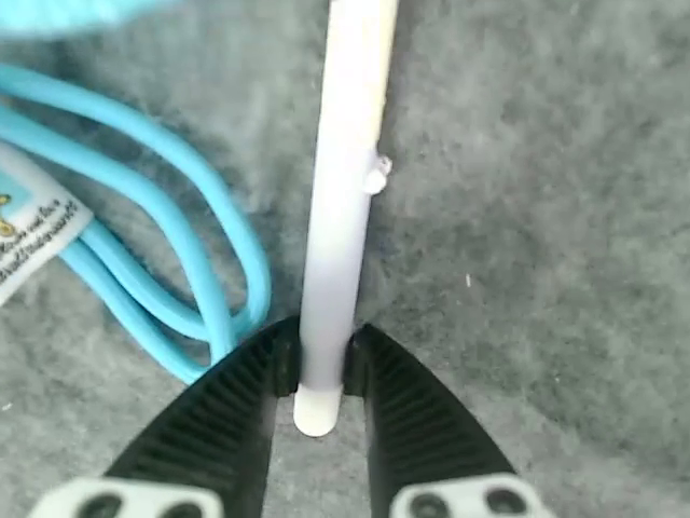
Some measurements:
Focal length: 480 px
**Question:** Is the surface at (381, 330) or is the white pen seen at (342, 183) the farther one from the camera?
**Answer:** The surface at (381, 330), I'd say.

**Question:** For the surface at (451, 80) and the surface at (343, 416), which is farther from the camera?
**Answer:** I think the surface at (343, 416).

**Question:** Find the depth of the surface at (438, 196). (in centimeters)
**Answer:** Close to 10.9 cm.

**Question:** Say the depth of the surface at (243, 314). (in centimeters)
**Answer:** Looks like 11.7 cm.

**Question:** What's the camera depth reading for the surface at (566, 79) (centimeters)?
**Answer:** That's 10.1 cm.

